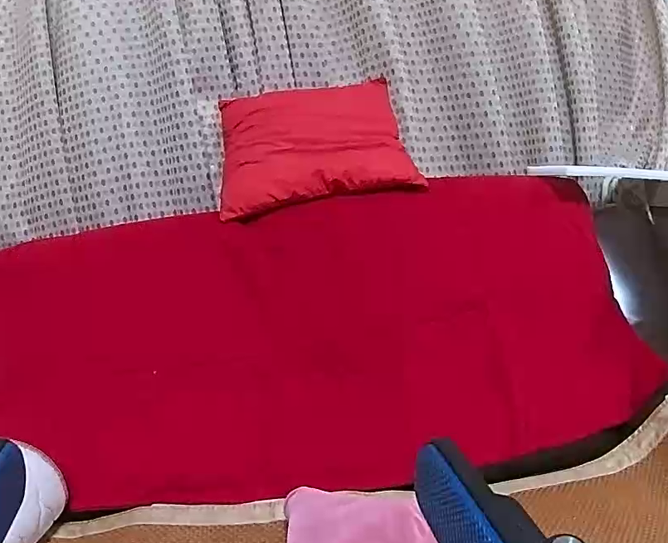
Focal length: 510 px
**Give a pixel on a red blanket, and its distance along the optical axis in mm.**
(302, 337), 916mm

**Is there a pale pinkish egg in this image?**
No.

